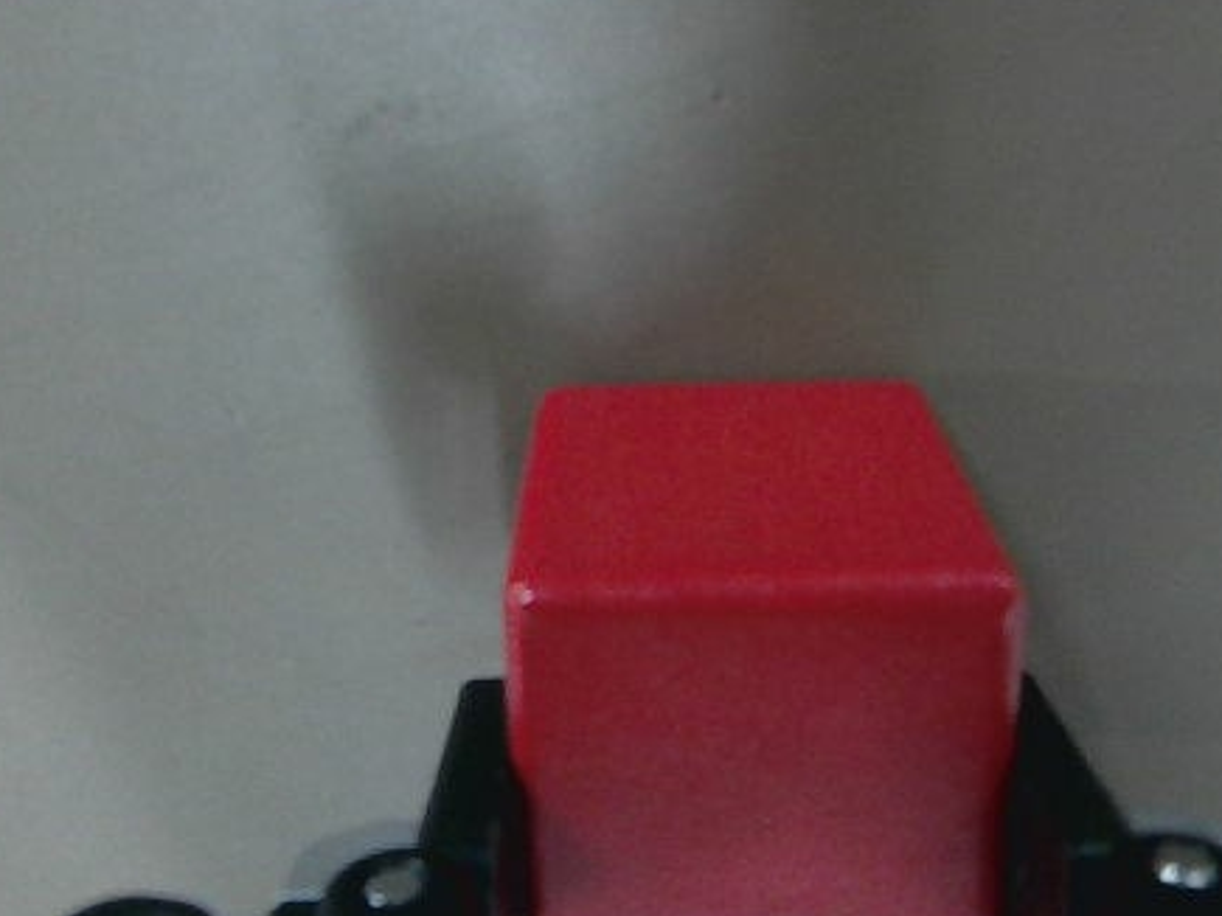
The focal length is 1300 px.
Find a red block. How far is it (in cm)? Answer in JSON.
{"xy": [762, 597], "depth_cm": 12.0}
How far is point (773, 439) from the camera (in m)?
0.149
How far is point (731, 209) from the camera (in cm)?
16.4
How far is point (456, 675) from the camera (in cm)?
18.6
